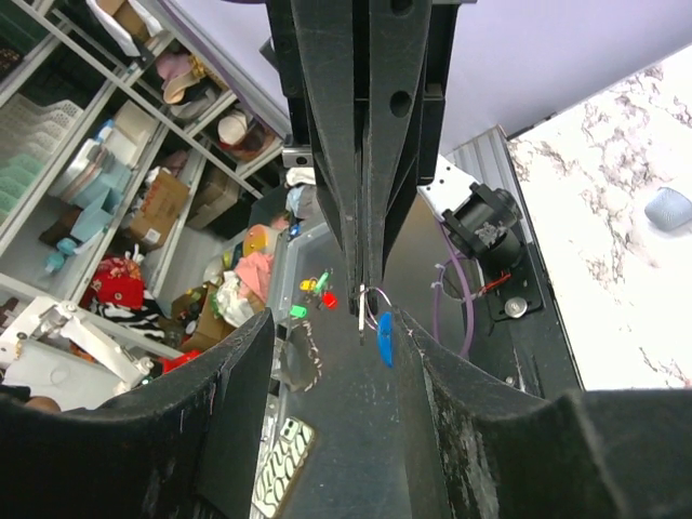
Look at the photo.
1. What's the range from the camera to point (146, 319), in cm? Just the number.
194.1
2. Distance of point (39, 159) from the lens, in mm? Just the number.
1981
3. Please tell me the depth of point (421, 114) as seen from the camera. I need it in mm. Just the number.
181
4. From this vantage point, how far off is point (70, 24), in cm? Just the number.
217.8
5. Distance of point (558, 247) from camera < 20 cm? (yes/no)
No.
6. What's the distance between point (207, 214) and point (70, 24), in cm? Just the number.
124.9
